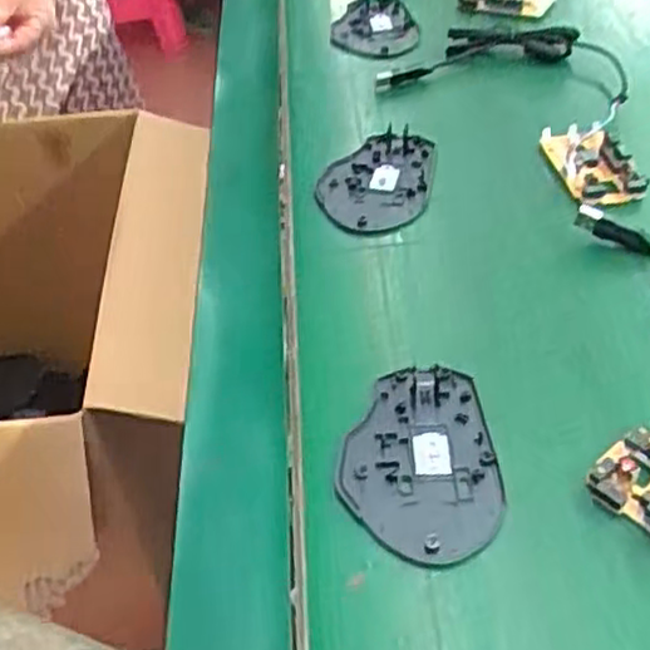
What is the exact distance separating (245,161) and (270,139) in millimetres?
26

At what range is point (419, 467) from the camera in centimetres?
41.2

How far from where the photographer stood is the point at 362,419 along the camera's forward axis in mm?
434

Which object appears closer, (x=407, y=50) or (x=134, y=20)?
(x=407, y=50)

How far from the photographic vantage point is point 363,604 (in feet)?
1.204

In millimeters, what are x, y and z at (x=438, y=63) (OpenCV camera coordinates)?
(93, -215, 715)

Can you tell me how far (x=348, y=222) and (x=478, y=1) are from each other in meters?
0.354

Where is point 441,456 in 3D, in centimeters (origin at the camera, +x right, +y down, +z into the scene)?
(5.5, 6.2, 41.5)

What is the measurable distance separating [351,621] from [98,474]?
295mm

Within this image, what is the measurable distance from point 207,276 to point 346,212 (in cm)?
10.0

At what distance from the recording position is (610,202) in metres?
0.563

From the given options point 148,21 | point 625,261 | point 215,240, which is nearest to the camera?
point 625,261

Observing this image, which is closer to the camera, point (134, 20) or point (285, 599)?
point (285, 599)

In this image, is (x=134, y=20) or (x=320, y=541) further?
(x=134, y=20)

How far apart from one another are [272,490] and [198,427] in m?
0.064

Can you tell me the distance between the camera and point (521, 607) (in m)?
0.361

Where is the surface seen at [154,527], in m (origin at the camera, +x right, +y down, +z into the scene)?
(-0.122, 0.145, 0.620)

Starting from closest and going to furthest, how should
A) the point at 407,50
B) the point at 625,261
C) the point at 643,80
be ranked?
1. the point at 625,261
2. the point at 643,80
3. the point at 407,50

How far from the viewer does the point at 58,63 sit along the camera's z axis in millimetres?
1174

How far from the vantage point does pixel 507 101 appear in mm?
680

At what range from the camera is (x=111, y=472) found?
60.4 centimetres

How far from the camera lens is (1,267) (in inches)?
39.73

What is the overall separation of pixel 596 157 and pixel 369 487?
12.14 inches
